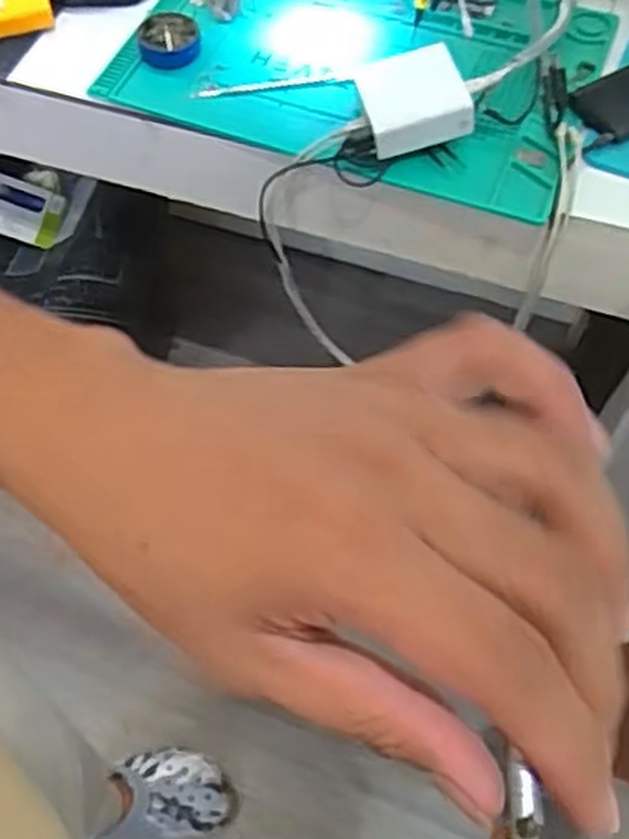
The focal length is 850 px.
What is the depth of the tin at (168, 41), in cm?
84.7
